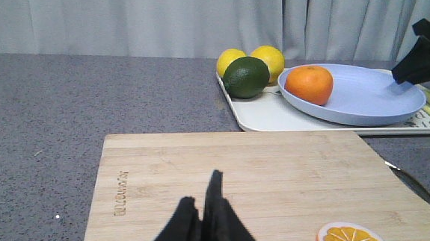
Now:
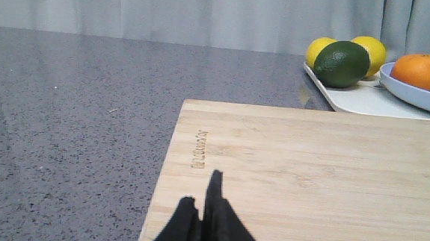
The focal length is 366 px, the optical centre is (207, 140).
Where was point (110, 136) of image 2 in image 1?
[38, 185]
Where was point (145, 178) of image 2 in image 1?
[74, 228]
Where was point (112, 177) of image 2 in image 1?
[44, 231]
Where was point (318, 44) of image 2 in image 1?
[226, 57]
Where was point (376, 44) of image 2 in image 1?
[275, 53]
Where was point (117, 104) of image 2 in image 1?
[41, 145]
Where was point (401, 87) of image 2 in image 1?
[292, 99]
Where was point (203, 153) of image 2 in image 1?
[124, 197]
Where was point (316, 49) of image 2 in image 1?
[225, 63]
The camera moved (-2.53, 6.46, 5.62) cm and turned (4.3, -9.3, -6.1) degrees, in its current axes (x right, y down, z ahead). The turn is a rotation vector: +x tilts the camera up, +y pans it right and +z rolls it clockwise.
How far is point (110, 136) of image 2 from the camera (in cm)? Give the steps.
Match in image 1: (38, 185)
Lens distortion: small
Without the rotation = (38, 185) rotated by (-4.3, 9.3, 6.1) degrees = (99, 195)
Disparity in y = 195 - 136 = 59 px
Pixels from centre = 195 - 140 = 55 px
Depth = (focal length × move down - pixels from centre × move ahead) / disparity = (366 × 6.46 - 55 × 5.62) / 59 = (2364.36 - 309.1) / 59 = 2055.26 / 59 = 34.8 cm
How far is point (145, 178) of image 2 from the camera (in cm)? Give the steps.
Match in image 1: (74, 228)
Lens distortion: small
Without the rotation = (74, 228) rotated by (-4.3, 9.3, 6.1) degrees = (126, 242)
Disparity in y = 242 - 178 = 64 px
Pixels from centre = 242 - 140 = 102 px
Depth = (focal length × move down - pixels from centre × move ahead) / disparity = (366 × 6.46 - 102 × 5.62) / 64 = (2364.36 - 573.24) / 64 = 1791.12 / 64 = 28.0 cm
